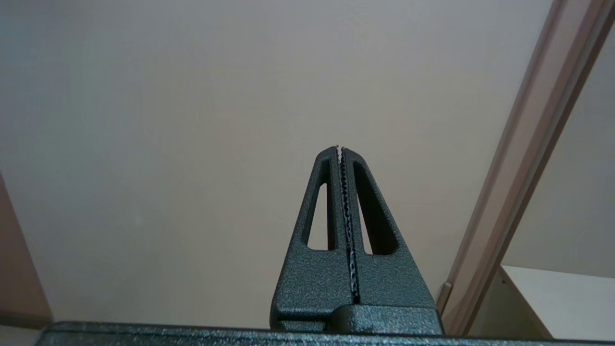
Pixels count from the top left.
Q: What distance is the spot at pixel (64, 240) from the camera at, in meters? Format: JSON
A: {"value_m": 0.656}
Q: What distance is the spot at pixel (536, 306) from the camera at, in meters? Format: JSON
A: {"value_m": 0.511}
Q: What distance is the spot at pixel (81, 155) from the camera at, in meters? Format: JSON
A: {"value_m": 0.569}
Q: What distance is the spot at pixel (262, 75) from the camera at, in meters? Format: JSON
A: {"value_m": 0.493}
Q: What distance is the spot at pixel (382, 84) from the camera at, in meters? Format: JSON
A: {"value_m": 0.489}
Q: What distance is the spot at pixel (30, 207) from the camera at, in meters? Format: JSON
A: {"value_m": 0.624}
